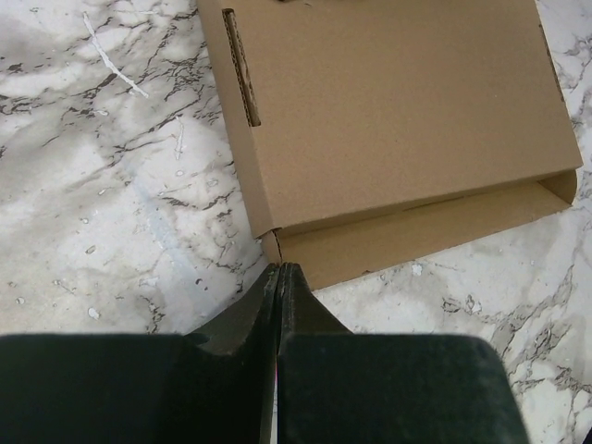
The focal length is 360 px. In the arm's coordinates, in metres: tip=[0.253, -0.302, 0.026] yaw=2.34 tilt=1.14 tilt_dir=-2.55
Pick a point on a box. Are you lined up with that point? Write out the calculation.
Box: at (400, 129)
Going straight down, the gripper lands at: (270, 275)
Gap right in the picture ≈ 0.046 m
Gap up in the picture ≈ 0.061 m
Picture right, in the arm's axes = (cos(yaw), sin(yaw)) = (cos(2.34), sin(2.34)) = (-0.696, 0.718)
Picture up, in the arm's axes = (-sin(yaw), cos(yaw)) = (-0.718, -0.696)
Move = gap right × picture right + gap up × picture up = 0.046 × (-0.696, 0.718) + 0.061 × (-0.718, -0.696) = (-0.076, -0.009) m
Goal = tip + move = (0.253, -0.302) + (-0.076, -0.009) = (0.177, -0.311) m
Length of the move = √((-0.076)² + (-0.009)²) = 0.077 m
Lined up (within 0.02 m)? 0.077 ≥ 0.02, so no
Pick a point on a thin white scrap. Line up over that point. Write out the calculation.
Thin white scrap: at (107, 62)
Going straight down, the gripper lands at: (270, 275)
Gap right in the picture ≈ -0.074 m
Gap up in the picture ≈ 0.087 m
Picture right, in the arm's axes = (cos(yaw), sin(yaw)) = (cos(2.34), sin(2.34)) = (-0.696, 0.718)
Picture up, in the arm's axes = (-sin(yaw), cos(yaw)) = (-0.718, -0.696)
Move = gap right × picture right + gap up × picture up = -0.074 × (-0.696, 0.718) + 0.087 × (-0.718, -0.696) = (-0.011, -0.114) m
Goal = tip + move = (0.253, -0.302) + (-0.011, -0.114) = (0.242, -0.416) m
Length of the move = √((-0.011)² + (-0.114)²) = 0.115 m
Already lined up (within 0.02 m)? 0.115 ≥ 0.02, so no
